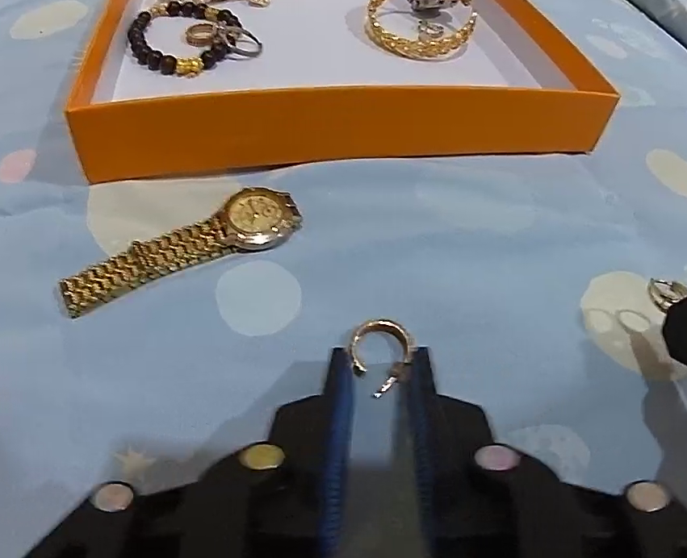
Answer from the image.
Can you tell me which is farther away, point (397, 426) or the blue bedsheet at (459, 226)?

The blue bedsheet at (459, 226)

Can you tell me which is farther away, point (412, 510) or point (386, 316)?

Point (386, 316)

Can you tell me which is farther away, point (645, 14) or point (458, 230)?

Point (645, 14)

